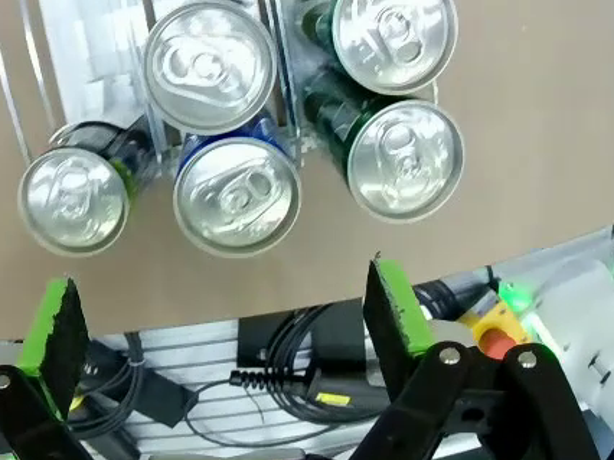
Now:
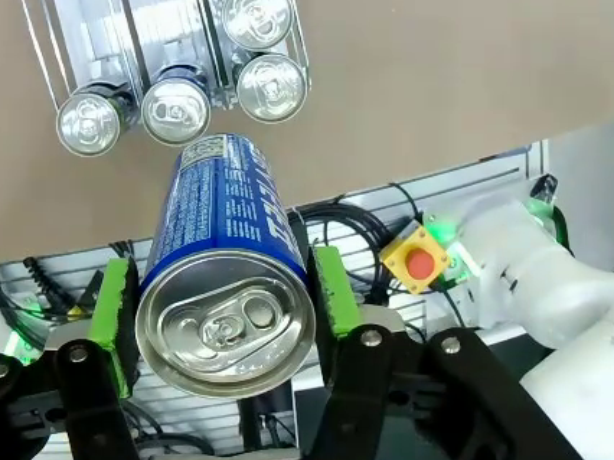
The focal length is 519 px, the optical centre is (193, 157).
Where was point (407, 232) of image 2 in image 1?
[483, 307]
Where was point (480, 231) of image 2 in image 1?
[561, 301]
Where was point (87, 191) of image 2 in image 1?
[78, 262]
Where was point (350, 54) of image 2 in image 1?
[468, 87]
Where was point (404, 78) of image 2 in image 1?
[530, 125]
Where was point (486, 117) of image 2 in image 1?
[613, 179]
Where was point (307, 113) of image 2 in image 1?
hidden
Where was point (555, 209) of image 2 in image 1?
out of view
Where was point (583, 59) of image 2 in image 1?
out of view
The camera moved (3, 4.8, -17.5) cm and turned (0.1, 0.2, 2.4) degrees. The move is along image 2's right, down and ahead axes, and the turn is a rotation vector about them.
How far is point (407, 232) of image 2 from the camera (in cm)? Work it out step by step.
In image 1: (483, 307)
Lens distortion: too large to triangulate
Estimated depth ≈ 67.8 cm
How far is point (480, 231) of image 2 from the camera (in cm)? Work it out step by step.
In image 1: (561, 301)
Lens distortion: too large to triangulate
Estimated depth ≈ 66.6 cm
